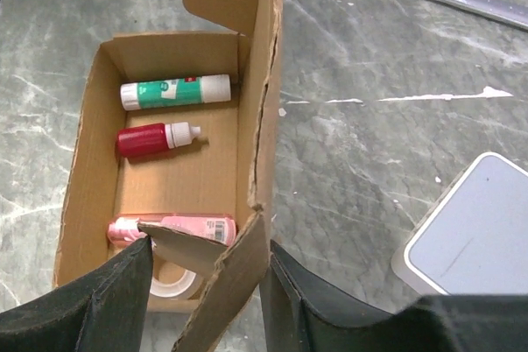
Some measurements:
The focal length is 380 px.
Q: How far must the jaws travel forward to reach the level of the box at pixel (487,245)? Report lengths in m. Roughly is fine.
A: 0.05 meters
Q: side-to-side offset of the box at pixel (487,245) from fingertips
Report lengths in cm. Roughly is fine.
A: Right: 17 centimeters
